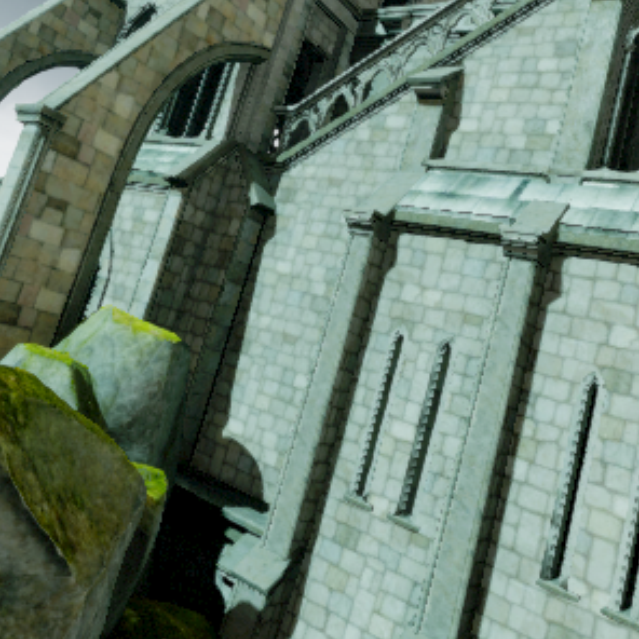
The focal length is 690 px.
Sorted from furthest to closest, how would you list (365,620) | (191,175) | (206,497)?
(191,175)
(206,497)
(365,620)

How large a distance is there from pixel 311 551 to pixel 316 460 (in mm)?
1577

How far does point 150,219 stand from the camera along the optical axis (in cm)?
1660

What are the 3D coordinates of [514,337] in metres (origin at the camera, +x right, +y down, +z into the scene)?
(3.02, 0.22, 10.84)

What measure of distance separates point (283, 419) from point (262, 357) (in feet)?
4.96

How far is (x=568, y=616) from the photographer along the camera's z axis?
10.4 meters

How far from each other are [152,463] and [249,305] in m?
4.50

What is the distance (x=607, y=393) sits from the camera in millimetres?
10515

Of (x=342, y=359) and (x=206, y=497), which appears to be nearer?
(x=342, y=359)

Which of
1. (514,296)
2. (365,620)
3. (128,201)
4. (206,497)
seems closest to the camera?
(514,296)

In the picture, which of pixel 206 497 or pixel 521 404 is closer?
pixel 521 404

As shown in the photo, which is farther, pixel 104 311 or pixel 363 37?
pixel 363 37

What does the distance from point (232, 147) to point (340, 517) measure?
28.4 feet

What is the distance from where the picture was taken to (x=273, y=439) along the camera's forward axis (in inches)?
591

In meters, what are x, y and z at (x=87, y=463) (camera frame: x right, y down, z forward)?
(-2.42, 1.44, 7.51)

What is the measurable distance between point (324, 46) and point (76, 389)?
11.6 m

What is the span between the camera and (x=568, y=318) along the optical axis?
36.1 feet

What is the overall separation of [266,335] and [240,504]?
3510 mm

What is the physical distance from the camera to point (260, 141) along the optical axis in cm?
1666

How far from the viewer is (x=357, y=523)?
1244cm

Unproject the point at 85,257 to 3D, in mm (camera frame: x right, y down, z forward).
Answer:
(-4635, -1286, 13632)

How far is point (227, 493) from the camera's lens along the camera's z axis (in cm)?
1576

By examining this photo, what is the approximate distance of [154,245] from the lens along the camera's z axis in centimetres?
1581
